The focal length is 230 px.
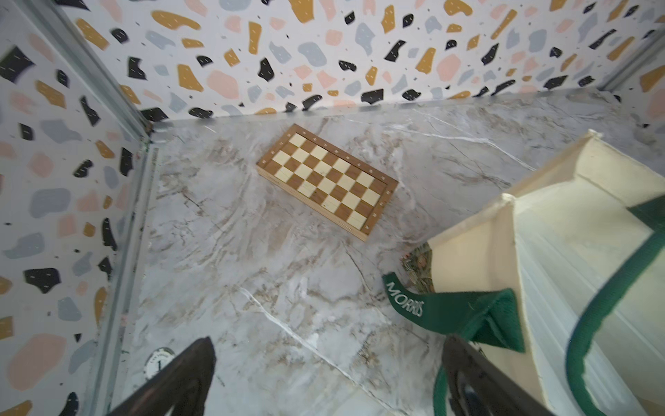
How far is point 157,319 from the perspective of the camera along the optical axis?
337 mm

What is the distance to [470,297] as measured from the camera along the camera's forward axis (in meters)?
0.204

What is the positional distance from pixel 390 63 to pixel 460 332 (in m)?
0.496

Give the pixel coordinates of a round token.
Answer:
(158, 362)

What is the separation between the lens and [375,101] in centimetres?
56.6

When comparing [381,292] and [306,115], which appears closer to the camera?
[381,292]

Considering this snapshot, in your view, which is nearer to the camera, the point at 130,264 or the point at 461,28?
the point at 130,264

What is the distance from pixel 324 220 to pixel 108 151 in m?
0.430

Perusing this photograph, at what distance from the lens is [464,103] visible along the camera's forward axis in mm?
568

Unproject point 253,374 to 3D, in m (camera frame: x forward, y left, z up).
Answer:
(0.314, 0.101, -0.198)

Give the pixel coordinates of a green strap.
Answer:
(432, 309)

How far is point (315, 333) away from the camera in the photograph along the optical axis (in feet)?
1.113

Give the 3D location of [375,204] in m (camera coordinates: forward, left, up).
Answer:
(0.401, -0.080, 0.019)

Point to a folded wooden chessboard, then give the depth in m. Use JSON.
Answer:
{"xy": [327, 180], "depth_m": 0.415}

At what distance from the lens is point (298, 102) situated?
530 millimetres

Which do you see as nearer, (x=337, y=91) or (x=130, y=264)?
(x=130, y=264)

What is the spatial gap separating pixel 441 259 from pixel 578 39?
0.634 meters

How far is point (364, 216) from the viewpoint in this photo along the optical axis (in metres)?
0.391

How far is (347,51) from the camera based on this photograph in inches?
18.02

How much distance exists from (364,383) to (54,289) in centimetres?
45.0
